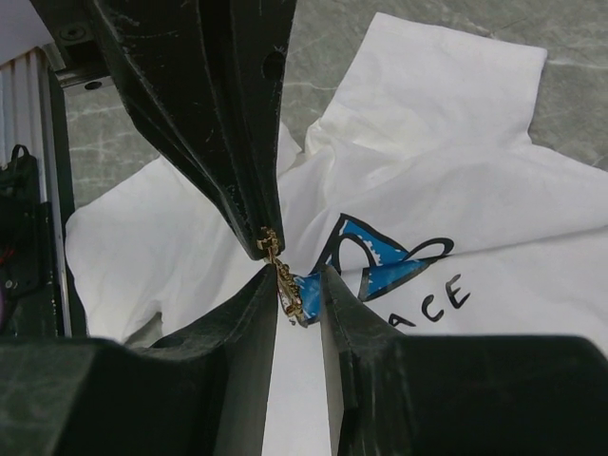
the surface at [521, 332] camera range:
317 mm
the surface at [593, 194] camera range:
316 mm
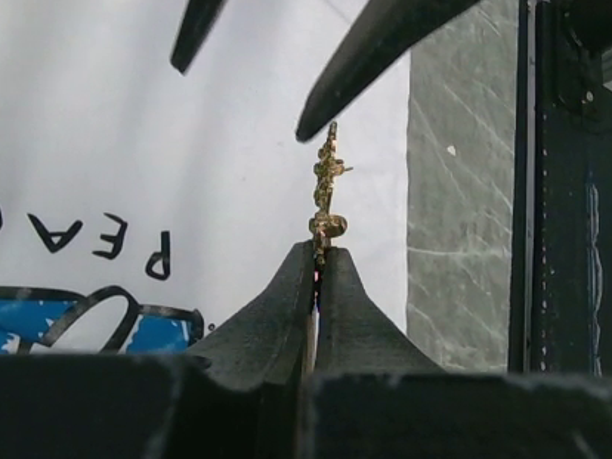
the surface at [555, 161] camera range:
521 mm
the surface at [42, 58] camera range:
328 mm
